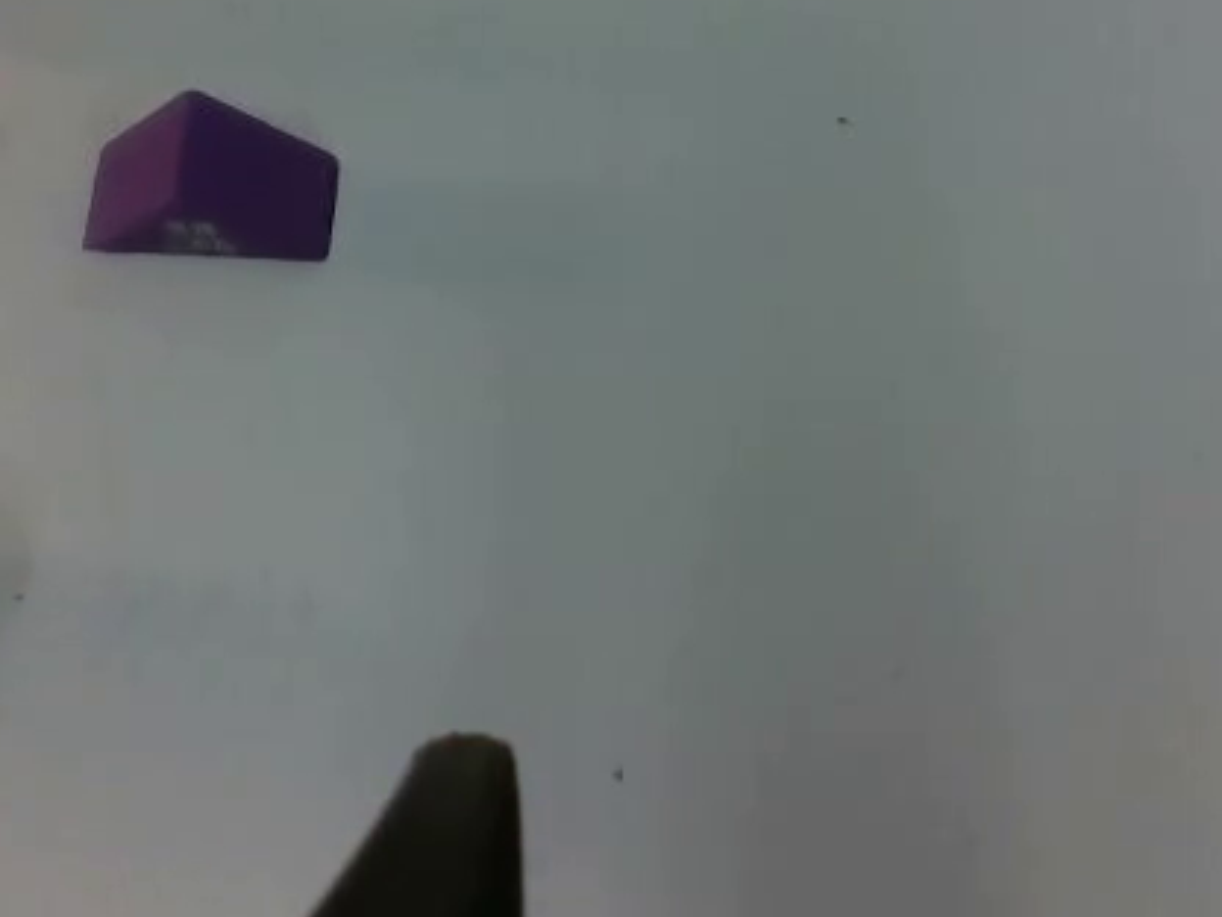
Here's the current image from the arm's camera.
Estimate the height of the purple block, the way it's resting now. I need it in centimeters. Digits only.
3.3

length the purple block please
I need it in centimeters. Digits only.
5.7

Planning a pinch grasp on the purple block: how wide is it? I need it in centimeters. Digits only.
3.6

